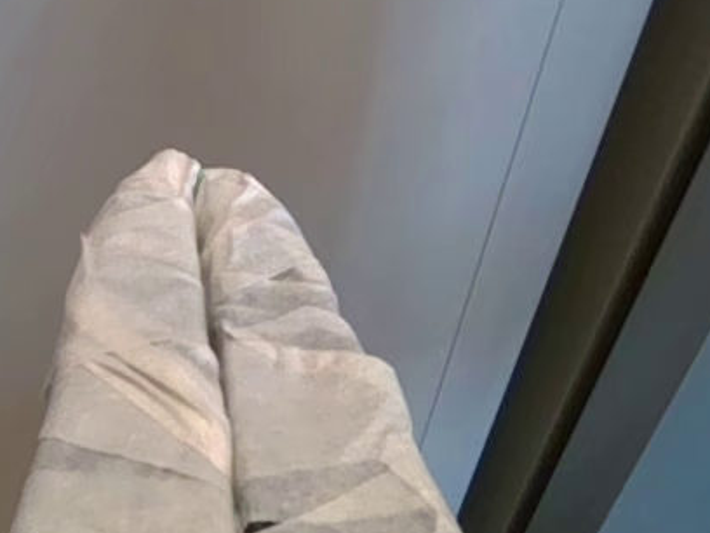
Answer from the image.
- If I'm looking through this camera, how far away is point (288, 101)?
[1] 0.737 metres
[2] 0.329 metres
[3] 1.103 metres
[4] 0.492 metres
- [4]
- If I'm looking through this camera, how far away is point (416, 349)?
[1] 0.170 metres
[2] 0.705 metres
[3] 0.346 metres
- [2]
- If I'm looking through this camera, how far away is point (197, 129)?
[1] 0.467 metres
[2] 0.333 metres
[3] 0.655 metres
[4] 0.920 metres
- [1]
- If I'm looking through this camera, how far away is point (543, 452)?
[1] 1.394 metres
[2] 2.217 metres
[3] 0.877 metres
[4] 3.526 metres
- [3]
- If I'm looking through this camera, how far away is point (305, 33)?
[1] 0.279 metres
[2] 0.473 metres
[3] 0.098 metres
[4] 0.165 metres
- [2]
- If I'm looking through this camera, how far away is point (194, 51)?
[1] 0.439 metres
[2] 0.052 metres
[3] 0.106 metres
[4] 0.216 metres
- [1]
